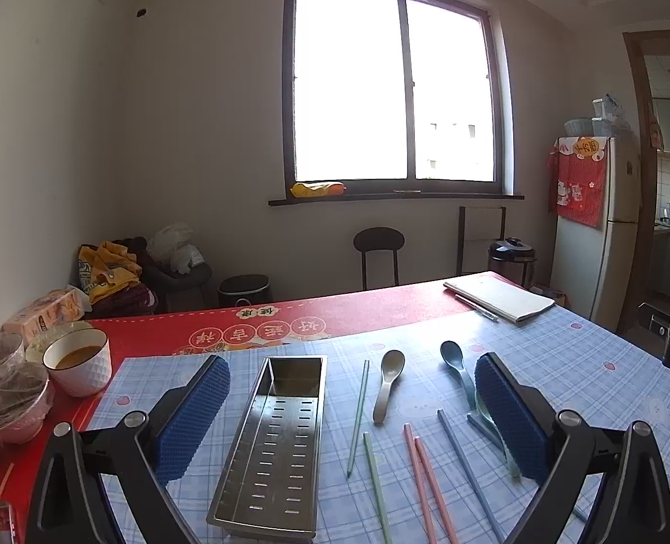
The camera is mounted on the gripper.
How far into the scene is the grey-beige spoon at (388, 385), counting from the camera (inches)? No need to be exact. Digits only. 16
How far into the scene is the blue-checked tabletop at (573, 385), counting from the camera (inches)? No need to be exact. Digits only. 13
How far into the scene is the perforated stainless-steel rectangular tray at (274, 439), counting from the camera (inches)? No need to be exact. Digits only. 13
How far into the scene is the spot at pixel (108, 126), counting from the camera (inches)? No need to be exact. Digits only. 39
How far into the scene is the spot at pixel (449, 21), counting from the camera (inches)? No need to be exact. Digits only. 55
